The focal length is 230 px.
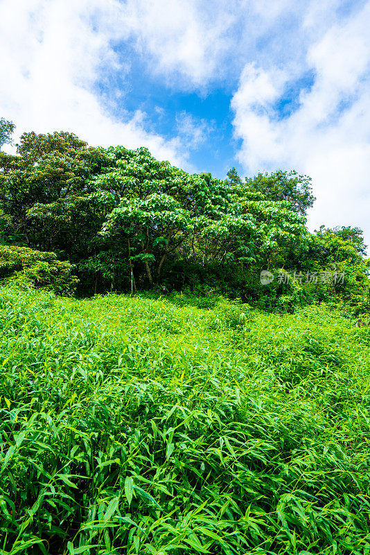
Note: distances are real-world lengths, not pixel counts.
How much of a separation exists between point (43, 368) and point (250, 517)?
182 cm

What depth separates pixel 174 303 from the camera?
267 inches

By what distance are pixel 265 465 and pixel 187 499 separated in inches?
27.4

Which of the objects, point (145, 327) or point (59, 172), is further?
point (59, 172)

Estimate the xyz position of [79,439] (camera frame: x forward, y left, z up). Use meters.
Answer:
(1.45, 0.65, -1.00)

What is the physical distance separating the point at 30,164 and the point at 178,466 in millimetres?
10587

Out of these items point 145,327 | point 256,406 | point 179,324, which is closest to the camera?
point 256,406

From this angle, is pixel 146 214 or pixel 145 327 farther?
pixel 146 214

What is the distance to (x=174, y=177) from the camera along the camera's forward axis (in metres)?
8.40

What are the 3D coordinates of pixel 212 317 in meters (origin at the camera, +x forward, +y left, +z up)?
(5.07, -0.59, -0.86)

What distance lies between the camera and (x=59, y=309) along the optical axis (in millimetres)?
4031

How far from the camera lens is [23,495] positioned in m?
1.12

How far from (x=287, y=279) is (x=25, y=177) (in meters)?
10.5

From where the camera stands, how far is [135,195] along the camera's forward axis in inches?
331

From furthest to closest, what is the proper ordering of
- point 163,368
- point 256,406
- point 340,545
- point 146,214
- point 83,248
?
point 83,248 → point 146,214 → point 163,368 → point 256,406 → point 340,545

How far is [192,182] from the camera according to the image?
321 inches

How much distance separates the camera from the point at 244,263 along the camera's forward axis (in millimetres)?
11594

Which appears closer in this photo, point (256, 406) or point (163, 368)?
point (256, 406)

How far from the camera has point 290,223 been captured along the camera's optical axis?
8.67 meters

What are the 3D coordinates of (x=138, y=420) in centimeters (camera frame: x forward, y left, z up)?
(167, 33, -102)

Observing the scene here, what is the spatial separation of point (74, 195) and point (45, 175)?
3.79 ft

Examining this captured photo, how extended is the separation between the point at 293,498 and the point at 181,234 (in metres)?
9.49

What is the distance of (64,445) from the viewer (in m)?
1.36
